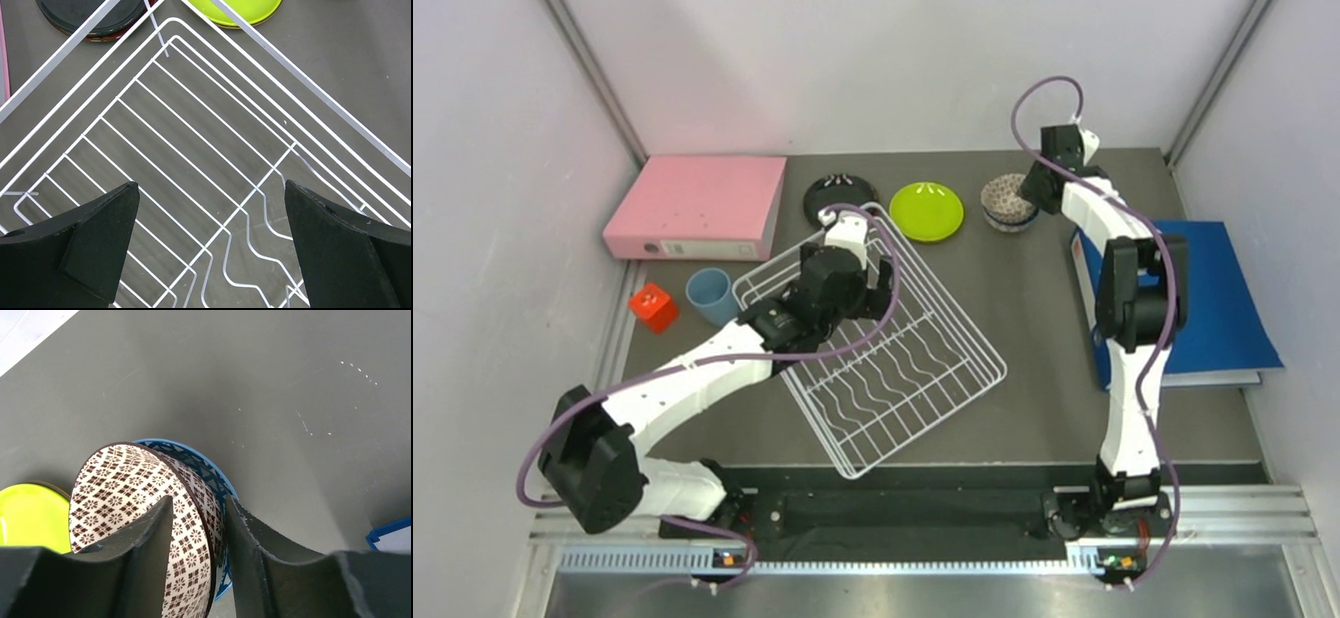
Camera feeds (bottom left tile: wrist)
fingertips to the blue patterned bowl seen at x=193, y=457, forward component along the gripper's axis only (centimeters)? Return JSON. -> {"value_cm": 2.3}
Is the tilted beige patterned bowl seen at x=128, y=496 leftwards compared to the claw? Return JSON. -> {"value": true}
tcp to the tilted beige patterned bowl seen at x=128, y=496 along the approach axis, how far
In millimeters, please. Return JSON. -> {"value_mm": 16}
